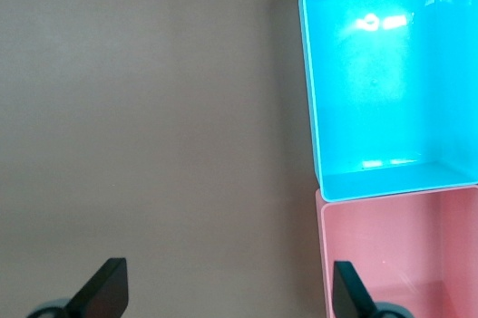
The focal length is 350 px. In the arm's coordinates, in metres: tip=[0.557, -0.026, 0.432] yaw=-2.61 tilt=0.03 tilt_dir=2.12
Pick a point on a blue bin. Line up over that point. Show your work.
Blue bin: pixel (308, 75)
Spot straight below the gripper: (247, 138)
Gap right in the image: about 0.094 m
Gap up in the image: about 0.103 m
Image right, in the arm's axes = (cos(yaw), sin(yaw)) = (cos(-2.61), sin(-2.61)) = (-0.862, -0.507)
Image up, in the arm's axes = (-sin(yaw), cos(yaw)) = (0.507, -0.862)
Move = gap right * image right + gap up * image up = 0.094 * (-0.862, -0.507) + 0.103 * (0.507, -0.862) = (-0.029, -0.136) m
Goal = tip + move = (0.557, -0.026) + (-0.029, -0.136) = (0.528, -0.162) m
Length of the move = sqrt((-0.029)^2 + (-0.136)^2) = 0.139 m
Already lined up (within 0.02 m)? 0.139 >= 0.02, so no
